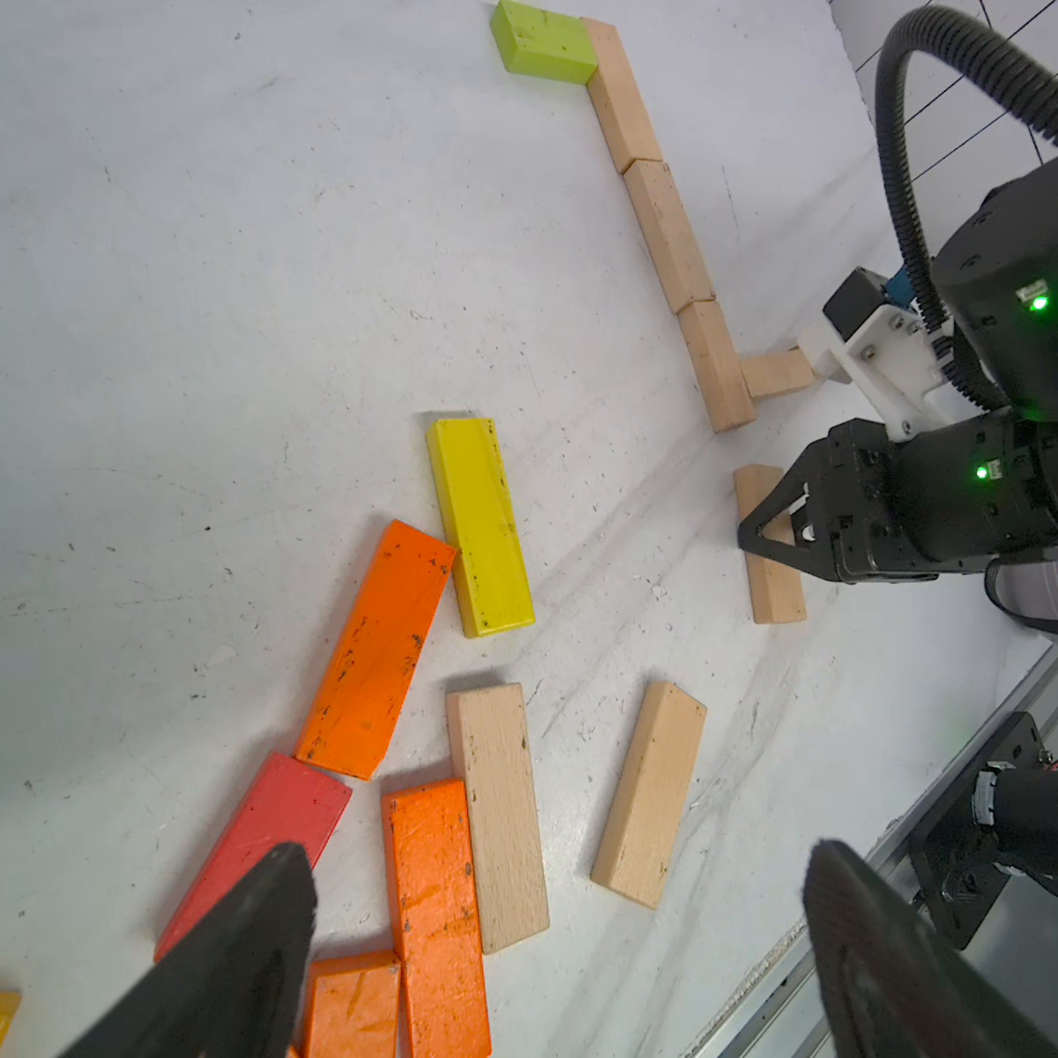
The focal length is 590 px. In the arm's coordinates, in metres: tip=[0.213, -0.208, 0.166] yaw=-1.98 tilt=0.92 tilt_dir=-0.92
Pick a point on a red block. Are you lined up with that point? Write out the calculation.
Red block: pixel (296, 802)
Going straight down, the gripper lands at: (335, 792)
Offset right in the image ≈ -0.012 m
Offset up in the image ≈ -0.003 m
Image right, in the arm's axes = (cos(yaw), sin(yaw)) = (cos(-1.98), sin(-1.98)) = (-0.398, -0.917)
Image up, in the arm's axes = (-sin(yaw), cos(yaw)) = (0.917, -0.398)
Move = offset right × image right + offset up × image up = -0.012 × (-0.398, -0.917) + (-0.003) × (0.917, -0.398) = (0.002, 0.012) m
New position = tip + move = (0.213, -0.208) + (0.002, 0.012) = (0.215, -0.196) m
Length of the move = √(0.002² + 0.012²) = 0.012 m
Lined up (within 0.02 m)? 0.012 < 0.02, so yes
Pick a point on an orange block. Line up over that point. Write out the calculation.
Orange block: pixel (367, 681)
Going straight down, the gripper lands at: (335, 792)
Offset right in the image ≈ 0.008 m
Offset up in the image ≈ 0.035 m
Image right, in the arm's axes = (cos(yaw), sin(yaw)) = (cos(-1.98), sin(-1.98)) = (-0.398, -0.917)
Image up, in the arm's axes = (-sin(yaw), cos(yaw)) = (0.917, -0.398)
Move = offset right × image right + offset up × image up = 0.008 × (-0.398, -0.917) + 0.035 × (0.917, -0.398) = (0.029, -0.021) m
New position = tip + move = (0.213, -0.208) + (0.029, -0.021) = (0.242, -0.229) m
Length of the move = √(0.029² + (-0.021)²) = 0.036 m
Lined up before moving (within 0.02 m)? 0.036 ≥ 0.02, so no
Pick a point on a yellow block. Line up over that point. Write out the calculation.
Yellow block: pixel (490, 575)
Going straight down, the gripper lands at: (335, 792)
Offset right in the image ≈ 0.056 m
Offset up in the image ≈ 0.077 m
Image right, in the arm's axes = (cos(yaw), sin(yaw)) = (cos(-1.98), sin(-1.98)) = (-0.398, -0.917)
Image up, in the arm's axes = (-sin(yaw), cos(yaw)) = (0.917, -0.398)
Move = offset right × image right + offset up × image up = 0.056 × (-0.398, -0.917) + 0.077 × (0.917, -0.398) = (0.048, -0.082) m
New position = tip + move = (0.213, -0.208) + (0.048, -0.082) = (0.261, -0.290) m
Length of the move = √(0.048² + (-0.082)²) = 0.095 m
Lined up before moving (within 0.02 m)? 0.095 ≥ 0.02, so no
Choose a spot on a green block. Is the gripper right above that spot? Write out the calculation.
Green block: pixel (543, 41)
Going straight down, the gripper lands at: (335, 792)
Offset right in the image ≈ 0.077 m
Offset up in the image ≈ 0.369 m
Image right, in the arm's axes = (cos(yaw), sin(yaw)) = (cos(-1.98), sin(-1.98)) = (-0.398, -0.917)
Image up, in the arm's axes = (-sin(yaw), cos(yaw)) = (0.917, -0.398)
Move = offset right × image right + offset up × image up = 0.077 × (-0.398, -0.917) + 0.369 × (0.917, -0.398) = (0.308, -0.217) m
New position = tip + move = (0.213, -0.208) + (0.308, -0.217) = (0.521, -0.425) m
Length of the move = √(0.308² + (-0.217)²) = 0.377 m
Lined up (within 0.02 m)? 0.377 ≥ 0.02, so no
